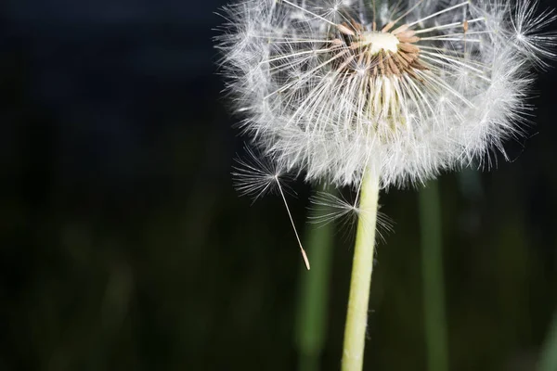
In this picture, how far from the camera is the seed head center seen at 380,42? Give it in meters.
0.145

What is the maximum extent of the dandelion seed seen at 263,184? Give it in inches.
0.8

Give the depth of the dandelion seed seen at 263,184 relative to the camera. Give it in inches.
6.2

